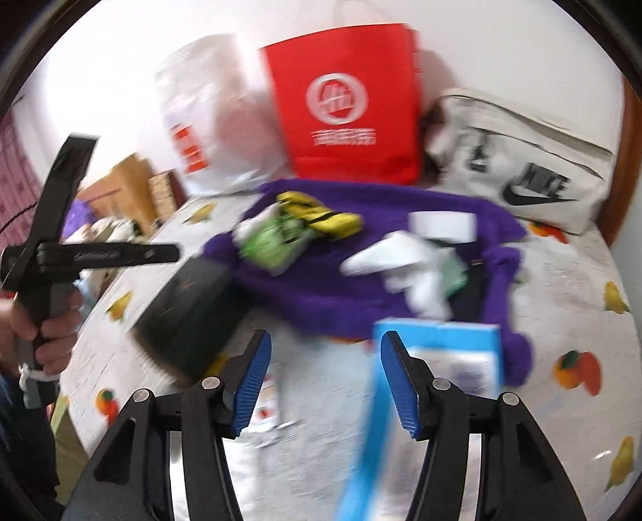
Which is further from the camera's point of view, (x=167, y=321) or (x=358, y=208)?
(x=358, y=208)

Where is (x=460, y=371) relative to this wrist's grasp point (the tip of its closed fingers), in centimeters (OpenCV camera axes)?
(8.4, 2.7, 0.3)

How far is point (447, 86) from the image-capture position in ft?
1.014

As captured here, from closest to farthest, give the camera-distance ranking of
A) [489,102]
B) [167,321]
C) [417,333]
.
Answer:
[417,333] < [167,321] < [489,102]

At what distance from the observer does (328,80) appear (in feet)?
0.925

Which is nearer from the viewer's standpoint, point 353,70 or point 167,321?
point 167,321

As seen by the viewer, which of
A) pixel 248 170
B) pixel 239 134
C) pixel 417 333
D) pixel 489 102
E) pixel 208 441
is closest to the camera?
pixel 208 441

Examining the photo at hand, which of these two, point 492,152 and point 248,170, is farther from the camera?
point 248,170

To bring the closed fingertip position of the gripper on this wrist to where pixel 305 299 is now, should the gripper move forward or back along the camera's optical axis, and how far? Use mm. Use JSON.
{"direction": "forward", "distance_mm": 87}

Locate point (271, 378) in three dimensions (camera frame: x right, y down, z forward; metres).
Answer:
(-0.051, 0.099, 0.213)

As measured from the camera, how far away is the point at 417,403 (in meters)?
0.064

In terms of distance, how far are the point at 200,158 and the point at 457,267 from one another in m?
0.445

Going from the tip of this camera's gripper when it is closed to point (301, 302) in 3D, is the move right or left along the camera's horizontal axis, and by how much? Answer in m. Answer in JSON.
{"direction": "left", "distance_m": 0.023}

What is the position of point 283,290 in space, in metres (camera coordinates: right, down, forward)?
(-0.040, 0.017, 0.230)

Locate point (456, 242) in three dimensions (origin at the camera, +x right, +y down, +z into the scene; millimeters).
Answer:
(131, -30, 225)

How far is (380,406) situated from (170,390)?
224mm

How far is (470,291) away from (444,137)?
24.7cm

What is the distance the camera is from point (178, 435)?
0.173m

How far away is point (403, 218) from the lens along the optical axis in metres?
0.320

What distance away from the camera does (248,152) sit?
0.391 metres

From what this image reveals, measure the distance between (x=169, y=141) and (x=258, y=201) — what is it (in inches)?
23.00

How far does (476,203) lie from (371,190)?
0.150 m

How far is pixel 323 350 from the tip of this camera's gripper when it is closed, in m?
0.102

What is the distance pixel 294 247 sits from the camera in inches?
11.43

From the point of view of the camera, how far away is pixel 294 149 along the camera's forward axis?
0.408 m

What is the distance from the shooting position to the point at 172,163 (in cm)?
68.0

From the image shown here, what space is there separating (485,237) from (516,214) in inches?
5.08
